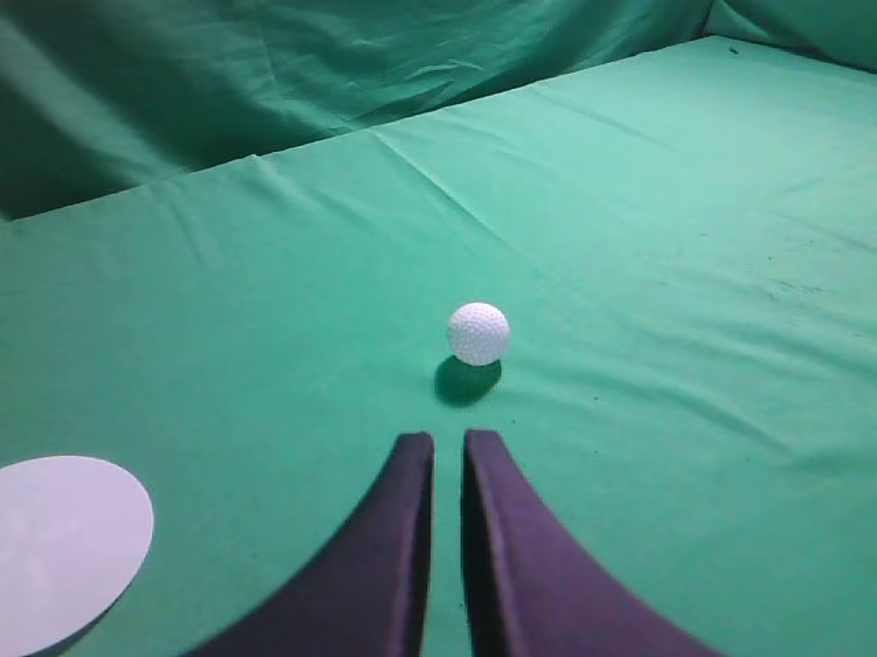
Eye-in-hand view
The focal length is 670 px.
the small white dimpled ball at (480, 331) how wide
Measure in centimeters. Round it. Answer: In reality, the small white dimpled ball at (480, 331) is 4 centimeters wide.
